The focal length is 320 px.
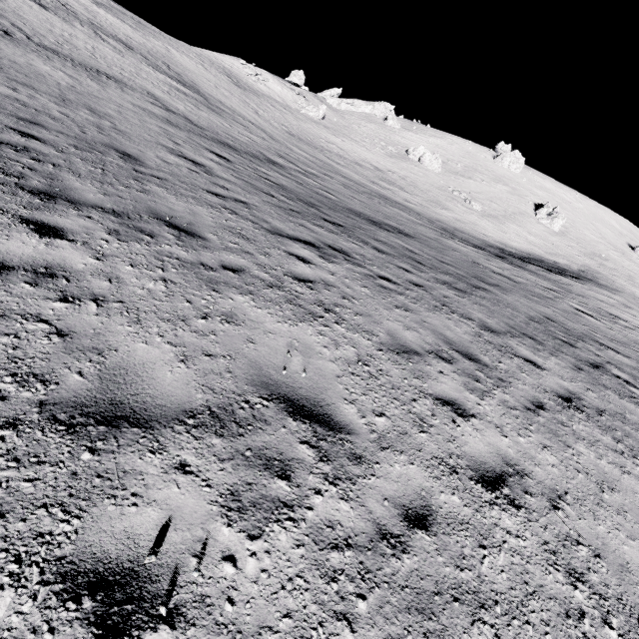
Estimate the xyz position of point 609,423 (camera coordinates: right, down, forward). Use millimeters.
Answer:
(5794, 2084, 6383)

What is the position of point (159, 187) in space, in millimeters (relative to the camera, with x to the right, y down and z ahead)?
(-3456, -2853, 6891)

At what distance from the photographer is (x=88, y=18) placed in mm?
25594

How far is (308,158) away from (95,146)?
956 inches

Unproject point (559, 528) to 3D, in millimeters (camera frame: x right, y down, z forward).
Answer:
(2641, 2300, 3514)

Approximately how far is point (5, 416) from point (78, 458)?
570 mm

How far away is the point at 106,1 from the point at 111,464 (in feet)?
219

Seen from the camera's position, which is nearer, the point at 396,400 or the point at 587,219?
the point at 396,400

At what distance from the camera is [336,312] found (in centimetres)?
539

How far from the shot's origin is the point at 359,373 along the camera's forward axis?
4230mm

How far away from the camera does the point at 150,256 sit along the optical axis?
443 cm

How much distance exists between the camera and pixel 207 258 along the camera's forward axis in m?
5.08

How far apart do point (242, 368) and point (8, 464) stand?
1.84 m

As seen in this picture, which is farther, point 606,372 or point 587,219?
point 587,219

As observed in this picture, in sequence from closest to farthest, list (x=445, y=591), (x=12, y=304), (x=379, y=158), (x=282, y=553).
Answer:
(x=282, y=553) < (x=445, y=591) < (x=12, y=304) < (x=379, y=158)

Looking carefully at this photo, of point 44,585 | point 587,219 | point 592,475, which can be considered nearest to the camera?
point 44,585

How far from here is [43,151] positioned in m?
5.91

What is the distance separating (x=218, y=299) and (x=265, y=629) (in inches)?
131

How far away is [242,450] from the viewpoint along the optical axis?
8.77 feet

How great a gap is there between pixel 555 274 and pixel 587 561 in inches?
1292

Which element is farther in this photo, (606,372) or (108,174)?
(606,372)

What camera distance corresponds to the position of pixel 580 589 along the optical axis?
9.86 feet

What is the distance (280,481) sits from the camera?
2.60 metres
